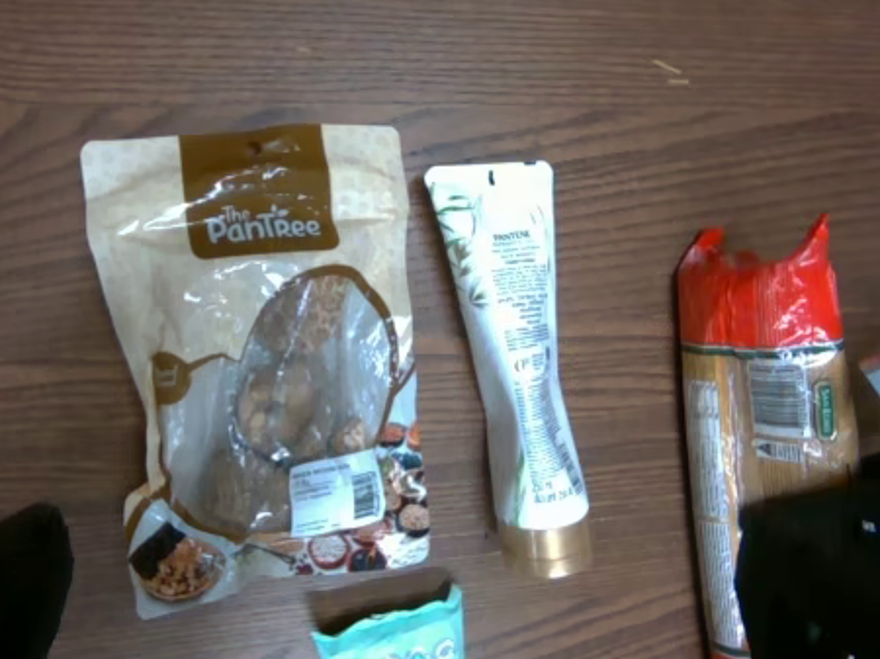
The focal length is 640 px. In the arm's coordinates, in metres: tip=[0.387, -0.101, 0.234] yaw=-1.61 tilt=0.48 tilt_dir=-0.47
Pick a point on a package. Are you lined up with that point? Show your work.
Package: pixel (249, 223)
Spot straight below the gripper: (296, 374)
Gap right in the picture: about -0.023 m
Gap up in the picture: about 0.070 m
Picture right, in the arm's axes = (cos(yaw), sin(yaw)) = (cos(-1.61), sin(-1.61)) = (-0.039, -0.999)
Picture up, in the arm's axes = (-sin(yaw), cos(yaw)) = (0.999, -0.039)
Move = gap right * picture right + gap up * picture up = -0.023 * (-0.039, -0.999) + 0.070 * (0.999, -0.039) = (0.071, 0.020) m
New position = tip + move = (0.387, -0.101) + (0.071, 0.020) = (0.458, -0.081) m
Length of the move = sqrt(0.071^2 + 0.020^2) = 0.074 m
Lined up (within 0.02 m)? 0.074 >= 0.02, so no
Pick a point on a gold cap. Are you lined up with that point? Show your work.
Gold cap: pixel (544, 552)
Spot straight below the gripper: (296, 374)
Gap right in the picture: about 0.119 m
Gap up in the picture: about -0.086 m
Picture right, in the arm's axes = (cos(yaw), sin(yaw)) = (cos(-1.61), sin(-1.61)) = (-0.039, -0.999)
Picture up, in the arm's axes = (-sin(yaw), cos(yaw)) = (0.999, -0.039)
Move = gap right * picture right + gap up * picture up = 0.119 * (-0.039, -0.999) + (-0.086) * (0.999, -0.039) = (-0.091, -0.116) m
New position = tip + move = (0.387, -0.101) + (-0.091, -0.116) = (0.296, -0.217) m
Length of the move = sqrt((-0.091)^2 + (-0.116)^2) = 0.147 m
Lined up (within 0.02 m)? 0.147 >= 0.02, so no
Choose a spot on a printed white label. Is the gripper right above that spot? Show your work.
Printed white label: pixel (337, 483)
Spot straight below the gripper: (296, 374)
Gap right in the picture: about 0.020 m
Gap up in the picture: about -0.055 m
Picture right, in the arm's axes = (cos(yaw), sin(yaw)) = (cos(-1.61), sin(-1.61)) = (-0.039, -0.999)
Picture up, in the arm's axes = (-sin(yaw), cos(yaw)) = (0.999, -0.039)
Move = gap right * picture right + gap up * picture up = 0.020 * (-0.039, -0.999) + (-0.055) * (0.999, -0.039) = (-0.056, -0.018) m
New position = tip + move = (0.387, -0.101) + (-0.056, -0.018) = (0.331, -0.119) m
Length of the move = sqrt((-0.056)^2 + (-0.018)^2) = 0.059 m
Lined up (within 0.02 m)? 0.059 >= 0.02, so no
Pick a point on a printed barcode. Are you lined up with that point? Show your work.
Printed barcode: pixel (775, 380)
Spot straight below the gripper: (296, 374)
Gap right in the picture: about 0.243 m
Gap up in the picture: about -0.003 m
Picture right, in the arm's axes = (cos(yaw), sin(yaw)) = (cos(-1.61), sin(-1.61)) = (-0.039, -0.999)
Picture up, in the arm's axes = (-sin(yaw), cos(yaw)) = (0.999, -0.039)
Move = gap right * picture right + gap up * picture up = 0.243 * (-0.039, -0.999) + (-0.003) * (0.999, -0.039) = (-0.012, -0.243) m
New position = tip + move = (0.387, -0.101) + (-0.012, -0.243) = (0.375, -0.344) m
Length of the move = sqrt((-0.012)^2 + (-0.243)^2) = 0.243 m
Lined up (within 0.02 m)? 0.243 >= 0.02, so no
